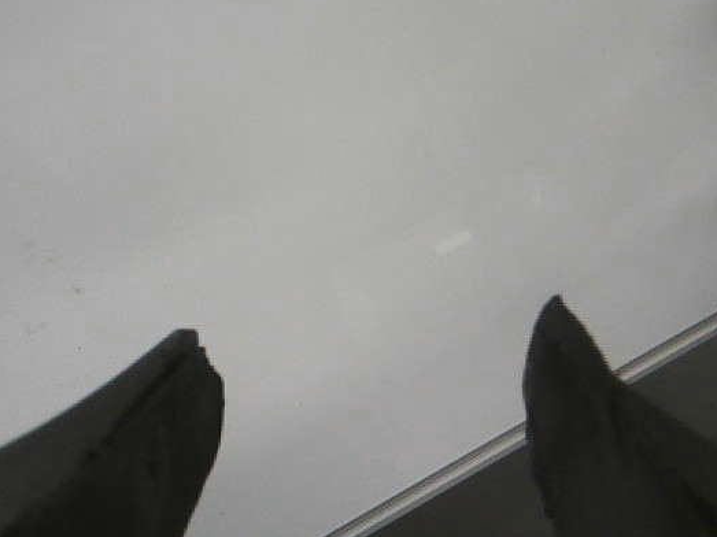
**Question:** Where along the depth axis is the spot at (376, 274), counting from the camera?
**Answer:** around 346 mm

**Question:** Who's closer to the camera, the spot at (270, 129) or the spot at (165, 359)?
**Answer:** the spot at (165, 359)

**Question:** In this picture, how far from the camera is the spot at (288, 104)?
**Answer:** around 291 mm

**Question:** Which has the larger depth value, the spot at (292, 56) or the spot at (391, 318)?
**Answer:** the spot at (391, 318)

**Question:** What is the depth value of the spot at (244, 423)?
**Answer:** around 364 mm

